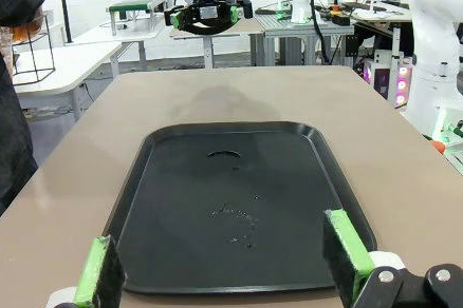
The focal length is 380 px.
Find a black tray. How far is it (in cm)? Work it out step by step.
Position in the image: (221, 206)
Endpoints: (112, 212), (357, 203)
Size in pixels = √((357 - 112)² + (212 - 203)²) = 245 px
Physical size ≈ 26.7 cm
Depth = focal length × physical size / size in pixels = 380 × 26.7 / 245 = 41.4 cm
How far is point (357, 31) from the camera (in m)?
2.213
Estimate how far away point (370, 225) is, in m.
0.370
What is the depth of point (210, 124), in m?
0.600
